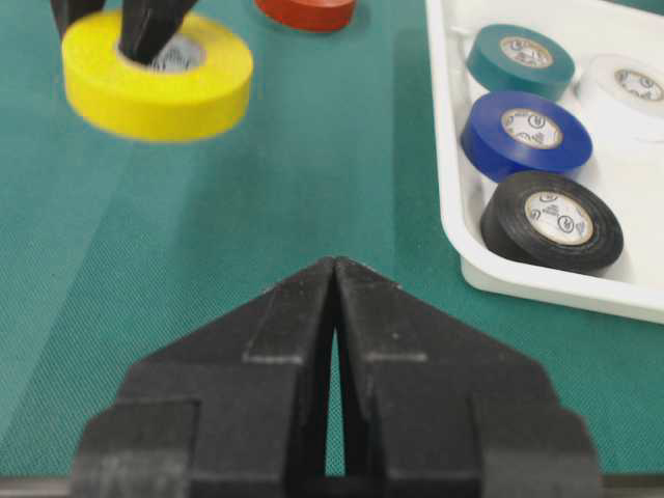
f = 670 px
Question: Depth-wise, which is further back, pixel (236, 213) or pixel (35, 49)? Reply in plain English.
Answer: Pixel (35, 49).

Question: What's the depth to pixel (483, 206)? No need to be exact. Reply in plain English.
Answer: About 376 mm.

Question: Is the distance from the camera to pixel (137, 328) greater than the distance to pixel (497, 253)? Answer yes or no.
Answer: No.

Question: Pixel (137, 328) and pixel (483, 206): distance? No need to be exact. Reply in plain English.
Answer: Straight line: 200 mm.

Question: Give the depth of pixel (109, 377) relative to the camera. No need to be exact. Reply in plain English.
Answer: It's 262 mm away.

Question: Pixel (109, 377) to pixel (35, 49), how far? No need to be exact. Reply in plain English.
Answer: Approximately 227 mm.

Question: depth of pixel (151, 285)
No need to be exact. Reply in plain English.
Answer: Roughly 295 mm from the viewpoint.

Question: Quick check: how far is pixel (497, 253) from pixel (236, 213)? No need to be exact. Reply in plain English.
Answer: Looks like 131 mm.

